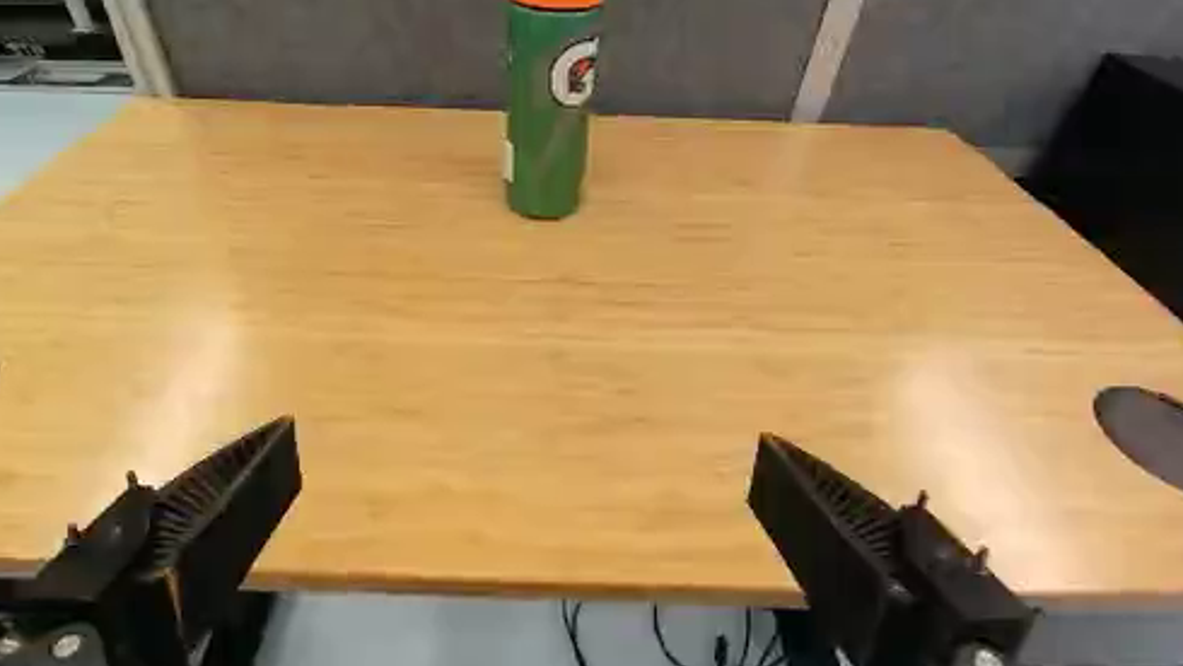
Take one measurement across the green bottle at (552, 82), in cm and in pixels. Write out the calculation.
True span ≈ 6.7 cm
Edge pixels: (511, 79), (593, 85)
Apparent span = sqrt((593 - 511)^2 + (85 - 79)^2) = 82 px
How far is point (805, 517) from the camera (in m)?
0.147
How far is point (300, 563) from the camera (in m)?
0.285
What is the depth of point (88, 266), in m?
0.467
